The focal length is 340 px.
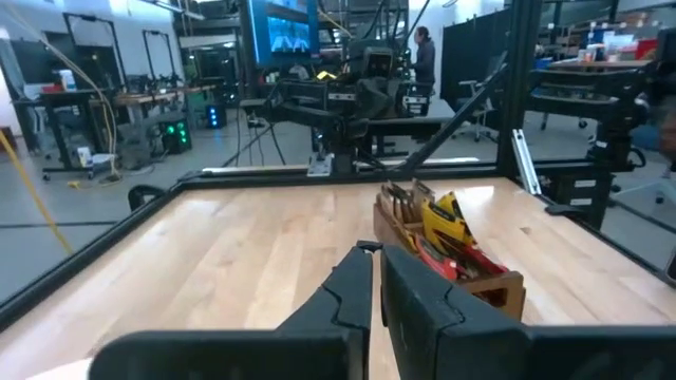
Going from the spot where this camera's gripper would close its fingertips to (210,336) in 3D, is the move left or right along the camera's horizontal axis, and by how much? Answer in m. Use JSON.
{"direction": "left", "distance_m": 0.024}

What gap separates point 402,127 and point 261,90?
53.6 cm

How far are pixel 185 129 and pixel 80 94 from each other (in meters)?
1.354

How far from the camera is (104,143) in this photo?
4.177 meters

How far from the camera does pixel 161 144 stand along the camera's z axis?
473.7 centimetres

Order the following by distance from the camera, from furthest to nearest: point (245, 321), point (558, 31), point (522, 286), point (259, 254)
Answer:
point (558, 31) > point (259, 254) > point (245, 321) > point (522, 286)

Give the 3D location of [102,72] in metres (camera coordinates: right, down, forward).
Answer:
(-2.834, -1.445, 4.033)

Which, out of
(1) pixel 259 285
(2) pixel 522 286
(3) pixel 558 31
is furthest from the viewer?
(3) pixel 558 31

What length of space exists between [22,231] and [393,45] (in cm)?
329.9

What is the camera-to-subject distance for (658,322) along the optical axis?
0.324 metres

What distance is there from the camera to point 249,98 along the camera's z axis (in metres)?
1.274

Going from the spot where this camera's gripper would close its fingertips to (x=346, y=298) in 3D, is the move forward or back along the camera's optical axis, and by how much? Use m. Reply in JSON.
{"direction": "back", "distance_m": 0.041}

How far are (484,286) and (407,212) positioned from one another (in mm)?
148

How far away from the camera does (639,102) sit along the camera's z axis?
0.685 m

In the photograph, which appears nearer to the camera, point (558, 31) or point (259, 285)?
point (259, 285)

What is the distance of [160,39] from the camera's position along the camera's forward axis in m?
4.776

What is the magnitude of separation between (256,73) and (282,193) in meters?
0.695

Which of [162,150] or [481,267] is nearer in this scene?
[481,267]

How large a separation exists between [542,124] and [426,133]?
464.2 cm

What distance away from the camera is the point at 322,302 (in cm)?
6.8

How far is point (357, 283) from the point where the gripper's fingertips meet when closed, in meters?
0.034

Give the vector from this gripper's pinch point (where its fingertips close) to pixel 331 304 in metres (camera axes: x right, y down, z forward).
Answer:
(-0.012, 0.003, -0.043)

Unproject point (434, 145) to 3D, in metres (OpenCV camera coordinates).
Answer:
(0.201, -0.104, 0.733)

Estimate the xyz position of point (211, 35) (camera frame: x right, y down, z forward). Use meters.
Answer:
(-1.904, -2.334, 5.011)

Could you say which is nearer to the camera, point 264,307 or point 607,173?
point 264,307

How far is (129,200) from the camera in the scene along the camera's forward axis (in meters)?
0.691

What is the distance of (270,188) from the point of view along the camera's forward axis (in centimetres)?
75.4
